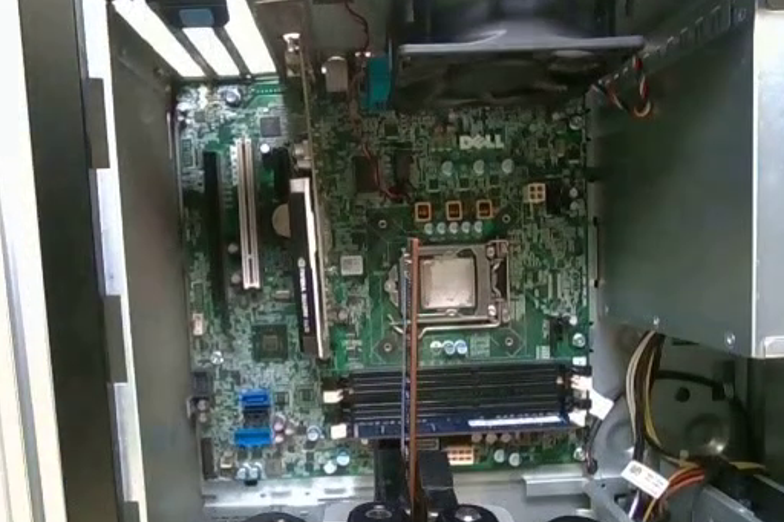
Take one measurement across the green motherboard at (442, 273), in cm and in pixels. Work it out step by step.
True size ≈ 24.4 cm
Edges: (188, 282), (586, 269)
Apparent size = √((586 - 188)² + (282 - 269)²) = 398 px
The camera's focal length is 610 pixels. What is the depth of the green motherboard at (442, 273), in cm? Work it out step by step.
Depth = focal length · true size / apparent size = 610 · 24.4 / 398 = 37.4 cm
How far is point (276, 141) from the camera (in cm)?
36.1
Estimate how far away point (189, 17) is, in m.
0.23
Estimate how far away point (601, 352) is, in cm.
38.6
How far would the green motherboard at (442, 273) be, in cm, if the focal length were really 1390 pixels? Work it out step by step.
Depth = focal length · true size / apparent size = 1390 · 24.4 / 398 = 85.2 cm
